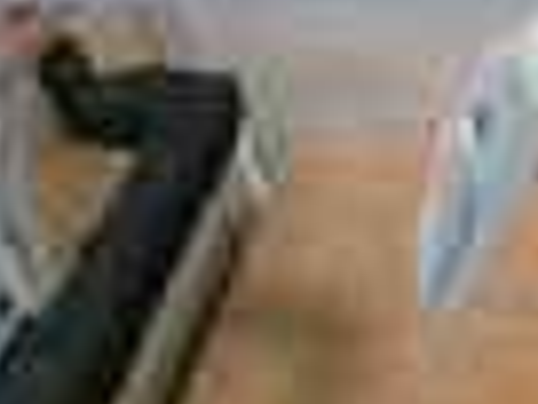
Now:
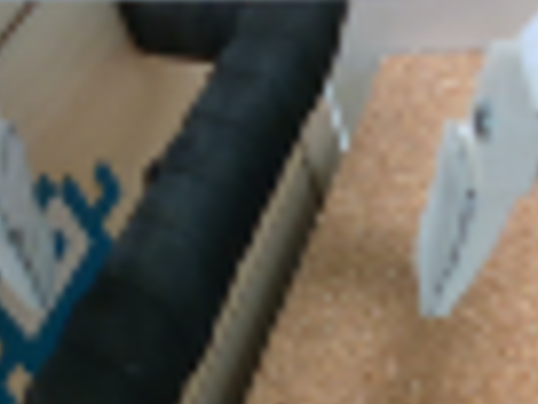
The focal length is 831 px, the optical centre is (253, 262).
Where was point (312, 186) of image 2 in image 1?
[233, 243]
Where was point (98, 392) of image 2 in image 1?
out of view
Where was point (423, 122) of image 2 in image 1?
[327, 189]
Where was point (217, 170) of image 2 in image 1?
[131, 245]
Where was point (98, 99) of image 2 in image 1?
[40, 180]
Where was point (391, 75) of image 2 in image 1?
[302, 146]
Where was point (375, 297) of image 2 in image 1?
[283, 341]
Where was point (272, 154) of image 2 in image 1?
[177, 231]
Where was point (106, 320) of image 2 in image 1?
[42, 364]
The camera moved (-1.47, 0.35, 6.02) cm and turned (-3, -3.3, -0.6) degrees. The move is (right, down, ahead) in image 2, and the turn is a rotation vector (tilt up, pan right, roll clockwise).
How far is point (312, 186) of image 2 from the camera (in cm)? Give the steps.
In image 1: (233, 243)
Lens distortion: small
With the camera's turn undone = (233, 243) rotated by (3, 3.3, 0.6) degrees = (281, 199)
Parallax in x = 281 - 312 = -31 px
Pixels from centre = 281 - 253 = 28 px
Depth = (focal length * move right - pixels from centre * move ahead) / parallax = (831 * (-1.47) - 28 * 6.02) / (-31) = (-1221.57 - 168.56) / (-31) = -1390.13 / (-31) = 44.8 cm
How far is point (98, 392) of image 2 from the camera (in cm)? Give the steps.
In image 1: out of view, so can't triangulate
Depth by eye ~ 17.4 cm
